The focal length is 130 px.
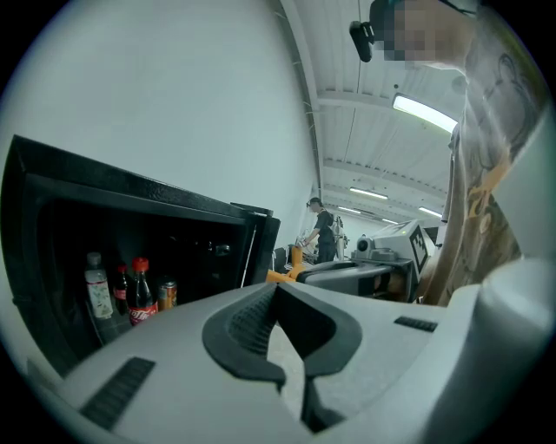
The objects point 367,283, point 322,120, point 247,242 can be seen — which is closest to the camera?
point 367,283

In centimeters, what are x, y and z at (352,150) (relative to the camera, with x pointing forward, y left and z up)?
(232.1, -153.6, 147.7)

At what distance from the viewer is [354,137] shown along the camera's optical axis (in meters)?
1.935

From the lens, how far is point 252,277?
12.10 inches

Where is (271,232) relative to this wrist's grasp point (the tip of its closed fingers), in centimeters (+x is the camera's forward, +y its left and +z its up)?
(20.6, 2.5, 2.5)

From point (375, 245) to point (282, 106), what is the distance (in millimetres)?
1424

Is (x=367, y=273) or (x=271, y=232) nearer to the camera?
(x=367, y=273)

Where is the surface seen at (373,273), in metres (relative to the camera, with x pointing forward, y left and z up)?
(0.117, -0.101, -0.056)

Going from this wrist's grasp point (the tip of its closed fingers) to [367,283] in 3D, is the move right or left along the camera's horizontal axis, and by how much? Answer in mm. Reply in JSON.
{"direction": "right", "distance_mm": 86}

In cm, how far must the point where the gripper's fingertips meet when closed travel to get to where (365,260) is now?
12.9

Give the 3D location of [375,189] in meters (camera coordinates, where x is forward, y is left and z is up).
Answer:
(3.399, -2.962, 0.970)

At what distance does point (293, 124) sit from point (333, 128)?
3.619 feet

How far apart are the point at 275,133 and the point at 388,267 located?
128.5 cm

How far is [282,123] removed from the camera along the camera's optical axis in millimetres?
1117

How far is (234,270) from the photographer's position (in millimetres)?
312

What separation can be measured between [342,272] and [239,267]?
255mm

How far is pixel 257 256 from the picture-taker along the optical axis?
0.300 metres

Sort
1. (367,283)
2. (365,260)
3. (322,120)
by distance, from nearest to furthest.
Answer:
1. (367,283)
2. (365,260)
3. (322,120)

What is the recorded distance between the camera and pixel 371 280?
116 mm

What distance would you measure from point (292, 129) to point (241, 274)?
62.95 inches

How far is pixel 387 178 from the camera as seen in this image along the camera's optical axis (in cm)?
256.2

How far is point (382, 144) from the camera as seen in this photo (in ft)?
5.832

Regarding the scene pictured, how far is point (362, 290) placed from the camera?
11.7 cm

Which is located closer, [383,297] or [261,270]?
[383,297]

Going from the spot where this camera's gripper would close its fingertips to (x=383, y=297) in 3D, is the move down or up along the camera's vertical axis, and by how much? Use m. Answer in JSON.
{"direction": "down", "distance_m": 0.040}

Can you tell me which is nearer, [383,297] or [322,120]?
[383,297]

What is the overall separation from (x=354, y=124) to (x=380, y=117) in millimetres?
436
